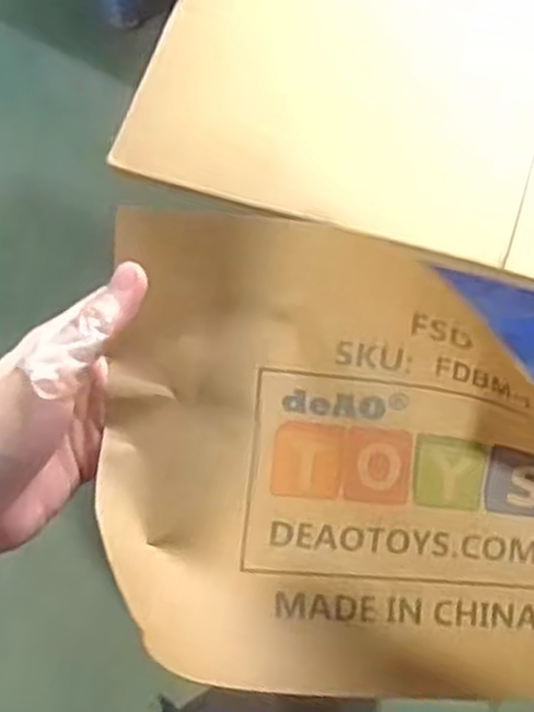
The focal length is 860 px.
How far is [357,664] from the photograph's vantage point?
0.383 meters

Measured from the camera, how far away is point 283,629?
376 mm

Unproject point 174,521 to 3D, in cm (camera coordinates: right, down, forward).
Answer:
(-4.0, 7.2, 37.3)

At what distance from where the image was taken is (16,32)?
182.1 centimetres

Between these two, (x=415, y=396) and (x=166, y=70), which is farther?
(x=166, y=70)

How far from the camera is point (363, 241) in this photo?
393 millimetres

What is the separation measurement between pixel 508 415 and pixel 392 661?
12.3cm

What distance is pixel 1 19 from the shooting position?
1.820m

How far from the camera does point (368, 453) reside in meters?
0.395

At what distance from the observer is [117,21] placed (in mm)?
1739

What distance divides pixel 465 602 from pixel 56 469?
19.7 cm

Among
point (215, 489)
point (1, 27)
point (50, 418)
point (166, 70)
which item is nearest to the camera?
point (50, 418)

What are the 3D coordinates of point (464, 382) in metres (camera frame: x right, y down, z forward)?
(0.088, 0.012, 0.389)

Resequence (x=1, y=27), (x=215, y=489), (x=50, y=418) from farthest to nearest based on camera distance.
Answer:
(x=1, y=27) > (x=215, y=489) > (x=50, y=418)

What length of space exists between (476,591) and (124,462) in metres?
0.174

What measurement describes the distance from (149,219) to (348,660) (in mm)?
214

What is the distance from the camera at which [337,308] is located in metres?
0.393

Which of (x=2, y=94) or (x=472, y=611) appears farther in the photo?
(x=2, y=94)

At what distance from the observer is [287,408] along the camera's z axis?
386 mm

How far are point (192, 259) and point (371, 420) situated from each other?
0.359 ft

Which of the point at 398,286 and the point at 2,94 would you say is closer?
the point at 398,286

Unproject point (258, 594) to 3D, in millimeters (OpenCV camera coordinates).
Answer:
(-4, 104, 376)

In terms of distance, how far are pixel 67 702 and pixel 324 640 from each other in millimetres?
1207
